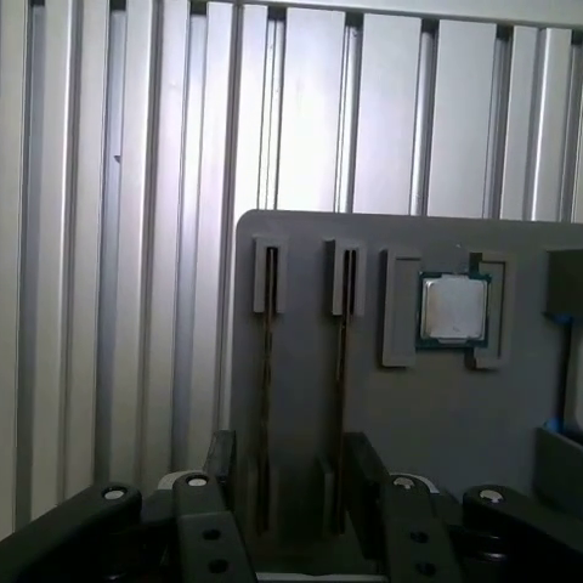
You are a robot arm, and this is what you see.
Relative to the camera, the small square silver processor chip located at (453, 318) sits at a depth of 9.1in.
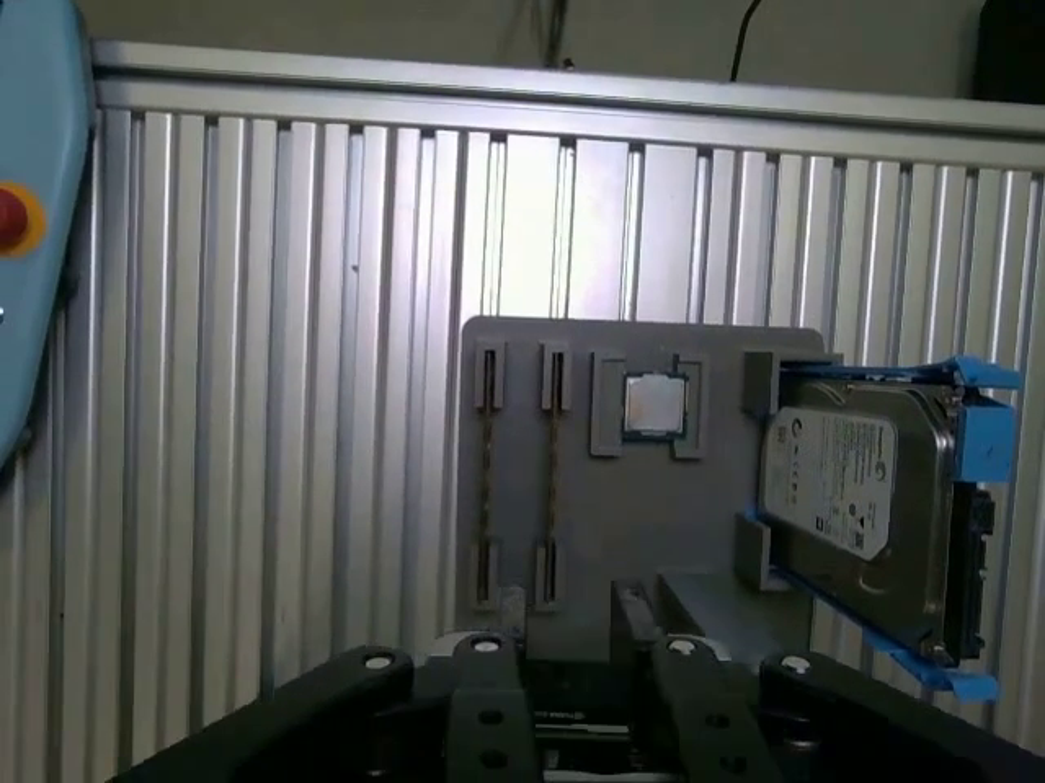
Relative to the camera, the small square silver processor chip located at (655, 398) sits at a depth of 13.9in.
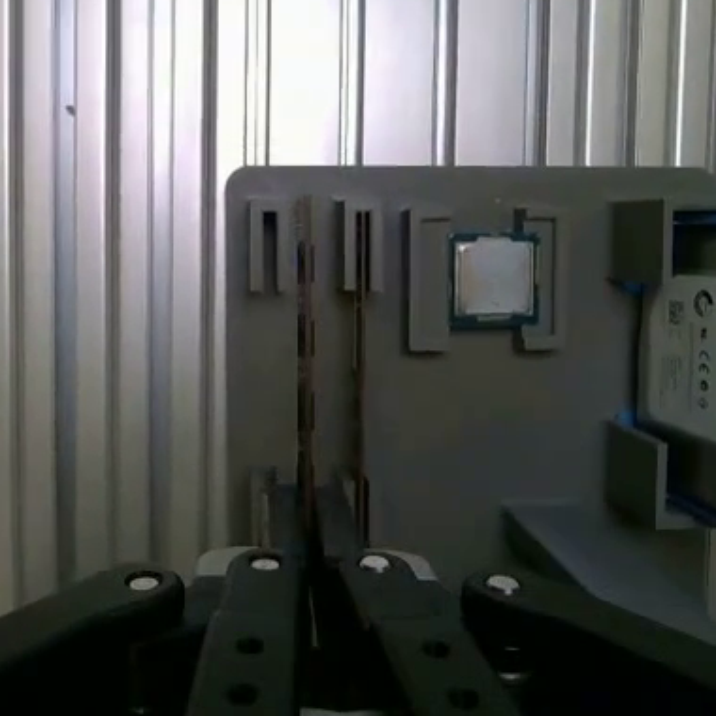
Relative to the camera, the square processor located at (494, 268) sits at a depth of 11.6in.
